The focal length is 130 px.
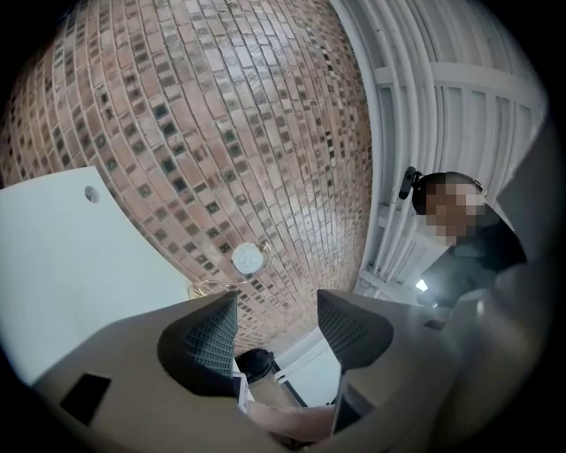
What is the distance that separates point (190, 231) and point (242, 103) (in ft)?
1.764

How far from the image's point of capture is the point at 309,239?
2.974ft

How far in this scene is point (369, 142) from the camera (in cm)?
90.1

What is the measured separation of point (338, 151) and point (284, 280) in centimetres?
96.6

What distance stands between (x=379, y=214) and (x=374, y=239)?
0.476 meters

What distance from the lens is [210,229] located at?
0.518 meters

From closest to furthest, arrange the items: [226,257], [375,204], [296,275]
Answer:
[226,257] < [296,275] < [375,204]

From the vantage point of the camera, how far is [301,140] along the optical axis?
581 mm

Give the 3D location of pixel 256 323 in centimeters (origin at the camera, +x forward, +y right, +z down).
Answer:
(100.3, -21.1, 87.5)

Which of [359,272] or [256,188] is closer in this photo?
[256,188]

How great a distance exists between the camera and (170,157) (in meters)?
0.344

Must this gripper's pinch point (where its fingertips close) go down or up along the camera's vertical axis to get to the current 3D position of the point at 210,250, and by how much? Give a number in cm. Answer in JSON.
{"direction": "down", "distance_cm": 6.7}

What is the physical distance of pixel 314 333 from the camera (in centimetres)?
219.1

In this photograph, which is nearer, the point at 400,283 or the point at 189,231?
the point at 189,231

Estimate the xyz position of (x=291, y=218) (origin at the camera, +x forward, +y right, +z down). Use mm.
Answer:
(739, 58, -32)

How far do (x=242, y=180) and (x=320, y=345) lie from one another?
2853mm

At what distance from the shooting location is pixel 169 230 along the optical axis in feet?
1.392

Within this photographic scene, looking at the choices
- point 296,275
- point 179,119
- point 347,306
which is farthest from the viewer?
point 296,275

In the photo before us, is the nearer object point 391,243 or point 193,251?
point 193,251

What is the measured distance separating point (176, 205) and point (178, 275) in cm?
28.6

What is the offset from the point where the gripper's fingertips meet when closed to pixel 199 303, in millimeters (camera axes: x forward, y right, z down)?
(-44, -57, -5)

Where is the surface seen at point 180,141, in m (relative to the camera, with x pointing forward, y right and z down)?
(0.341, -0.335, -0.277)

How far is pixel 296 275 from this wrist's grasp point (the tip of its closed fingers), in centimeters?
97.2

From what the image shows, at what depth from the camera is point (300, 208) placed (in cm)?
74.8

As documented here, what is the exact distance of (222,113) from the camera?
37.2cm

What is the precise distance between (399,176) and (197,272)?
5.669 feet

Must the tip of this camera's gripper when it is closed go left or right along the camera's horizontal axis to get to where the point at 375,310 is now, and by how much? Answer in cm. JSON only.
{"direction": "right", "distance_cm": 4.0}
